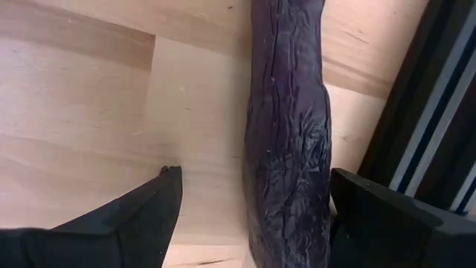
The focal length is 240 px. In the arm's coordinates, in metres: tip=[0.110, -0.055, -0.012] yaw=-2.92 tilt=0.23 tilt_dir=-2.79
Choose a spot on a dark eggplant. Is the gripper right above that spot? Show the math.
Dark eggplant: at (286, 134)
Spot straight below the gripper: (259, 176)
Error right in the image: about 0.004 m
Error up in the image: about 0.026 m
Image right, in the arm's axes = (cos(yaw), sin(yaw)) = (cos(-2.92), sin(-2.92)) = (-0.976, -0.220)
Image up, in the arm's axes = (-sin(yaw), cos(yaw)) = (0.220, -0.976)
Move = error right * image right + error up * image up = 0.004 * (-0.976, -0.220) + 0.026 * (0.220, -0.976) = (0.002, -0.026) m
Target = tip + move = (0.110, -0.055) + (0.002, -0.026) = (0.112, -0.081) m
Distance to move = sqrt(0.002^2 + (-0.026)^2) = 0.026 m
Lined up (within 0.02 m)? 0.026 >= 0.02, so no
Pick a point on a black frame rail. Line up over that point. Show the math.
Black frame rail: at (427, 127)
Spot straight below the gripper: (259, 176)
Error right in the image: about 0.090 m
Error up in the image: about 0.018 m
Image right, in the arm's axes = (cos(yaw), sin(yaw)) = (cos(-2.92), sin(-2.92)) = (-0.976, -0.220)
Image up, in the arm's axes = (-sin(yaw), cos(yaw)) = (0.220, -0.976)
Move = error right * image right + error up * image up = 0.090 * (-0.976, -0.220) + 0.018 * (0.220, -0.976) = (-0.084, -0.037) m
Target = tip + move = (0.110, -0.055) + (-0.084, -0.037) = (0.026, -0.092) m
Distance to move = sqrt((-0.084)^2 + (-0.037)^2) = 0.092 m
Lined up before the move (within 0.02 m)? 0.092 >= 0.02, so no
